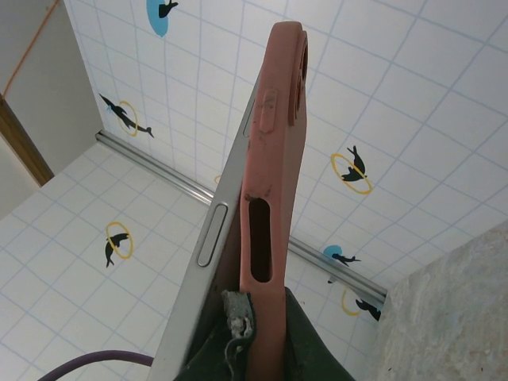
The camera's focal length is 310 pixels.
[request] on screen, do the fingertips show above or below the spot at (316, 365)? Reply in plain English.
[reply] In the camera image, the fingertips are above the spot at (316, 365).
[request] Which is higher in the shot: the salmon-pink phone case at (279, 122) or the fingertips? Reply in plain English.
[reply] The salmon-pink phone case at (279, 122) is higher in the shot.
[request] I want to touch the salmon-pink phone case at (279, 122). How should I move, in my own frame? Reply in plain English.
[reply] The move is 0.2 inches to the right, 2.0 inches up and 0.8 inches forward.
